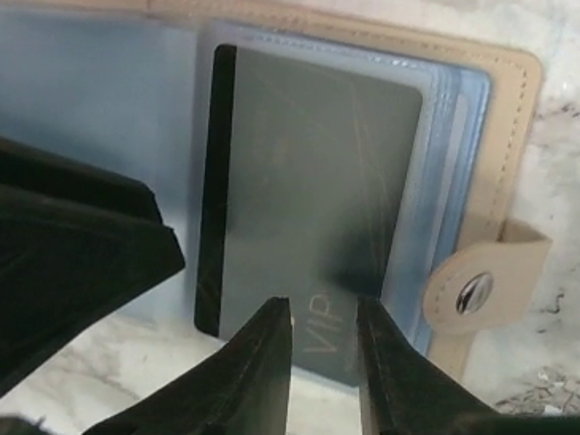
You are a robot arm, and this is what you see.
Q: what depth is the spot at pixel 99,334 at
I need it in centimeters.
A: It's 22.5cm away.
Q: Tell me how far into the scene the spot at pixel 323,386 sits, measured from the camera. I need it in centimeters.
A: Roughly 19.4cm from the viewpoint.
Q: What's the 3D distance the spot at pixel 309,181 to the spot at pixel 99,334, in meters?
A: approx 0.108m
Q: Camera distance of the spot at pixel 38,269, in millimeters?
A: 135mm, roughly.
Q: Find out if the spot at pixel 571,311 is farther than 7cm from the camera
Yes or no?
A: Yes.
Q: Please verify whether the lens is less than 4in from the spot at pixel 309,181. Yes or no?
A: No.
